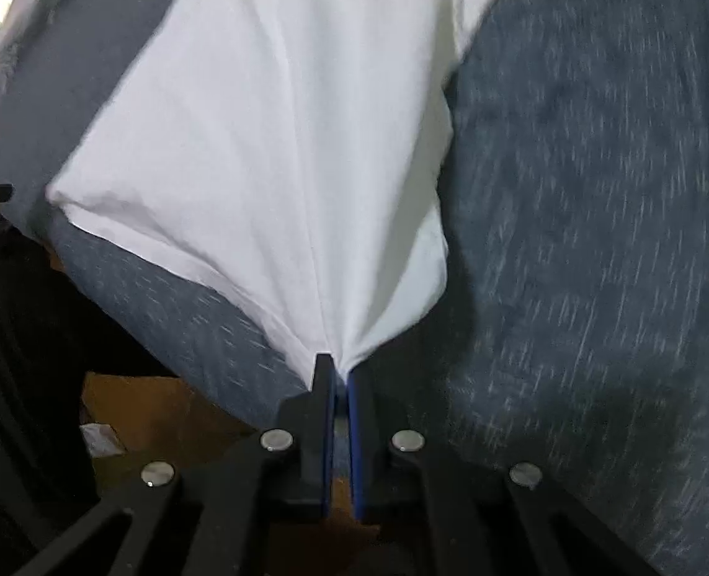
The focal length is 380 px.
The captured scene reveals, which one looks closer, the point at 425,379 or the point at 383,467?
the point at 383,467

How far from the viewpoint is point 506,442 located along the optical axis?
160 millimetres

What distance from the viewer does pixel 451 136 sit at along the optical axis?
0.21 m

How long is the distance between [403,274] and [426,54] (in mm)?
143

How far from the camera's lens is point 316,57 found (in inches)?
7.94

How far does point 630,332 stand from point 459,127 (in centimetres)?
15.0

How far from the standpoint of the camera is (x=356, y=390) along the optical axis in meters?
0.11

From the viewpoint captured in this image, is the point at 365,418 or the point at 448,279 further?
the point at 448,279

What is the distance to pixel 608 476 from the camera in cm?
13.6

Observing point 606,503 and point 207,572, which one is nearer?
point 207,572

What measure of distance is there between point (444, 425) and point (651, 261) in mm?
135

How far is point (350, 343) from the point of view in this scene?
13.8 cm

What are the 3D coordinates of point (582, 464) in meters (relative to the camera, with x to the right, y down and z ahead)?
(0.108, 0.084, 0.143)

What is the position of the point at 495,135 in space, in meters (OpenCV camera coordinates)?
(0.083, -0.088, 0.200)

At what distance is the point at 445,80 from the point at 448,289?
0.14m

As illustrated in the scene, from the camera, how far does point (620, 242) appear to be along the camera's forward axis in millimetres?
161

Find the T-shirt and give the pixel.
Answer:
[290, 104]

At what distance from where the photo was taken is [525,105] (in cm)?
19.7
